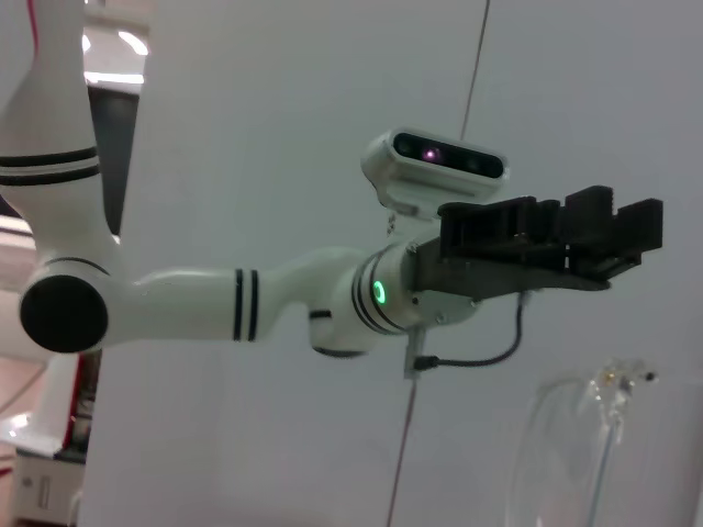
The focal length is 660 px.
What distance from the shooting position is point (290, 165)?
731mm

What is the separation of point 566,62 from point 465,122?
4.97 inches

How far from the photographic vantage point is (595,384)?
76.2cm

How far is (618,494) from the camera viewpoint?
30.91 inches

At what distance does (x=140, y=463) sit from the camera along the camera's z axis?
0.76m

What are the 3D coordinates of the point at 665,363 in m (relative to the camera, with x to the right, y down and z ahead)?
(0.351, 0.113, 0.771)

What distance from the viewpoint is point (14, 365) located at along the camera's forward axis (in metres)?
2.74

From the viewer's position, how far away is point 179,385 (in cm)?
75.0

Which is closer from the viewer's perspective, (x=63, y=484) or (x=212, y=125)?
(x=212, y=125)

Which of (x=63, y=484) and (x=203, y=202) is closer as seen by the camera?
(x=203, y=202)

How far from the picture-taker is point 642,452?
2.562 feet

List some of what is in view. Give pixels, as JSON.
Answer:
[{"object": "clear glasses", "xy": [570, 450]}]

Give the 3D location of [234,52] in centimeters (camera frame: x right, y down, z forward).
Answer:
(-13.4, -23.0, 72.0)

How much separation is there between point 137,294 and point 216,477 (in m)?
0.33

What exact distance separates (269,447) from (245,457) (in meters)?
0.03

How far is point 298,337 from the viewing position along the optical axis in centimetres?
74.9

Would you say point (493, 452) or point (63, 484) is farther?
point (63, 484)

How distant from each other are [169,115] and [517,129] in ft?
1.25
